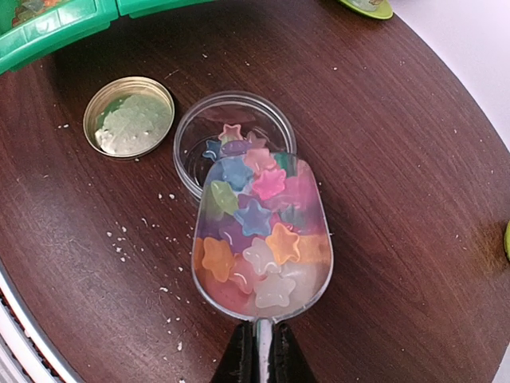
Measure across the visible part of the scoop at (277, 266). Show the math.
Physical size: about 5.6 cm
Endpoints: (192, 254), (330, 275)
Size in pixels = sqrt((330 - 192)^2 + (275 - 254)^2) = 140 px
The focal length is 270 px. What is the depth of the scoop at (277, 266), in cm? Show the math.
Depth = focal length * physical size / size in pixels = 270 * 5.6 / 140 = 10.8 cm
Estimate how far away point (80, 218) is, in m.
0.189
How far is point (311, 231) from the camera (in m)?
0.117
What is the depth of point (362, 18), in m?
0.369
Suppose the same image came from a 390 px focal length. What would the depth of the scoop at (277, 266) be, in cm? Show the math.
Depth = focal length * physical size / size in pixels = 390 * 5.6 / 140 = 15.6 cm
